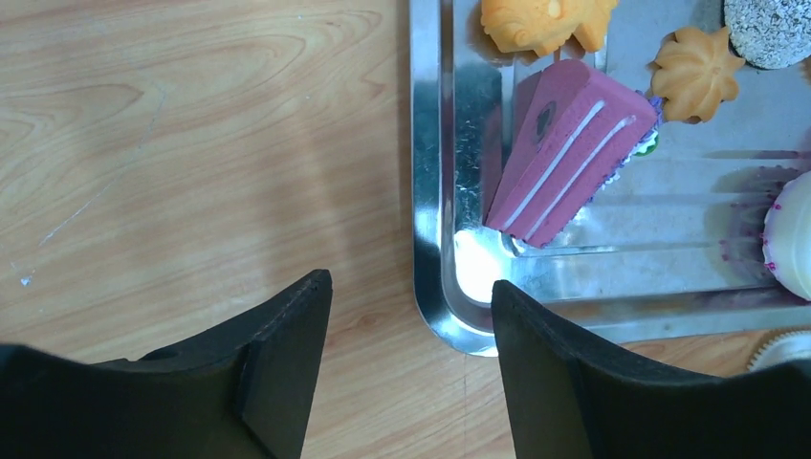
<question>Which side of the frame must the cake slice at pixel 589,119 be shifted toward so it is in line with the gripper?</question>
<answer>left</answer>
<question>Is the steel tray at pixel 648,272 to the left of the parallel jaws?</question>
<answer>no</answer>
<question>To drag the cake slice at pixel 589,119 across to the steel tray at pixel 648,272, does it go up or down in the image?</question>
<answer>down</answer>
